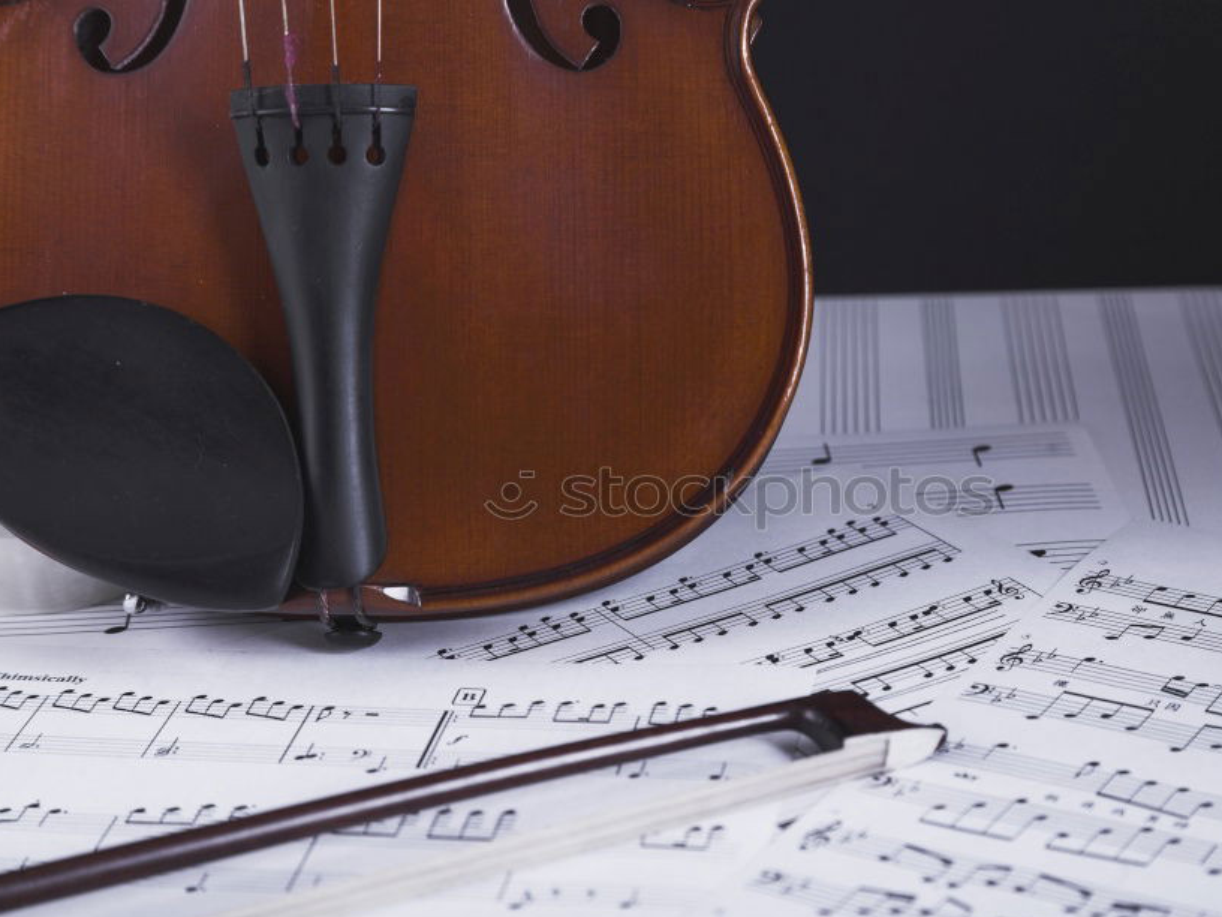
Relative to the camera, the sheet music at x=1011, y=465 sits at a depth of 62.7 centimetres.
From the viewpoint of this photo, the spot at pixel x=120, y=794 is 49.2 centimetres away.
The range from the camera to the spot at pixel x=896, y=462 is 63.0 centimetres.
From where the picture was taken, the spot at pixel x=572, y=370 is about 52.4 centimetres away.
